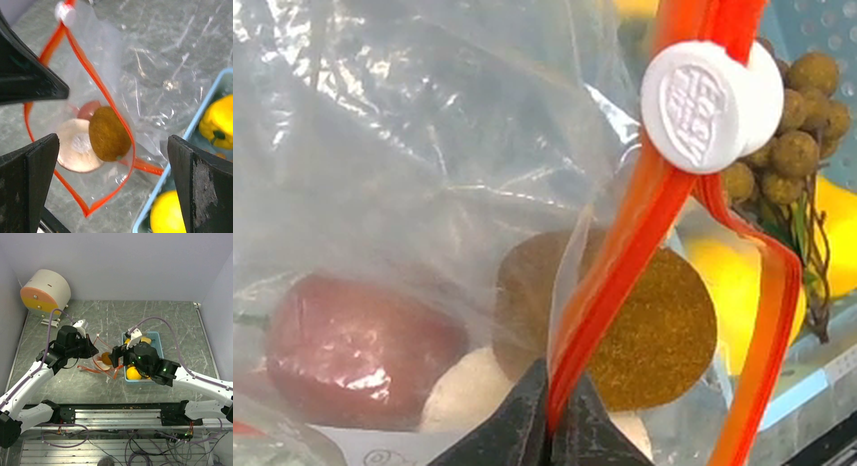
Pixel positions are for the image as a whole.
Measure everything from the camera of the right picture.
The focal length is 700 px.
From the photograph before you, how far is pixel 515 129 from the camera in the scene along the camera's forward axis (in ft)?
1.081

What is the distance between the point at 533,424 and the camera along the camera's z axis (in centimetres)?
10.8

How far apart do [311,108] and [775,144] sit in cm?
21.7

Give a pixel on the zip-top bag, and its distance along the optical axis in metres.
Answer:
(288, 129), 0.311 metres

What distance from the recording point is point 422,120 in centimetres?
32.7

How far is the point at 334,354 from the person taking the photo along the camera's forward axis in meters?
0.271

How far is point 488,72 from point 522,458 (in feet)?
0.859

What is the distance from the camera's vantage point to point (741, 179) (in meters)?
0.335

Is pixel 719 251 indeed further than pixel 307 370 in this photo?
Yes

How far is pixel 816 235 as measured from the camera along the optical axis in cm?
36.6

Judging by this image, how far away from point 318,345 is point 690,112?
0.224 meters

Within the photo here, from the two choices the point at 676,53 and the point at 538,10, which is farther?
the point at 538,10

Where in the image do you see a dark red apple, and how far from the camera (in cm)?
(359,347), 27.2 cm

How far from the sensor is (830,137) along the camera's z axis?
37.3cm

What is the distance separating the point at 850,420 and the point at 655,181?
446 millimetres

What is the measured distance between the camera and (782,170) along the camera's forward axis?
344mm

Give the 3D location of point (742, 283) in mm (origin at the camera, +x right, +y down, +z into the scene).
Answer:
(94, 24, 325)

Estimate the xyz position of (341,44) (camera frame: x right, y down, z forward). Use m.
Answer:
(-0.088, -0.082, 0.320)

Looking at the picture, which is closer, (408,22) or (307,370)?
(307,370)

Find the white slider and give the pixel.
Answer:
(708,103)
